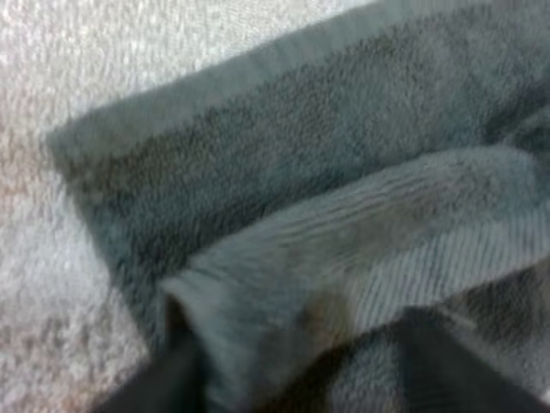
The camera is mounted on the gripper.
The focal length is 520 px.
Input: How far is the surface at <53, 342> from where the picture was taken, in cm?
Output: 13.6
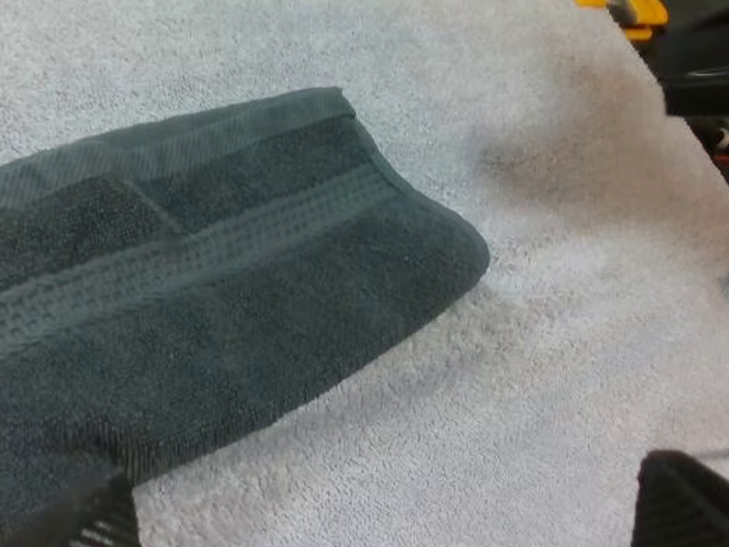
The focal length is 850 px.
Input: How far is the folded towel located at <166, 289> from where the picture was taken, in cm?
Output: 35.3
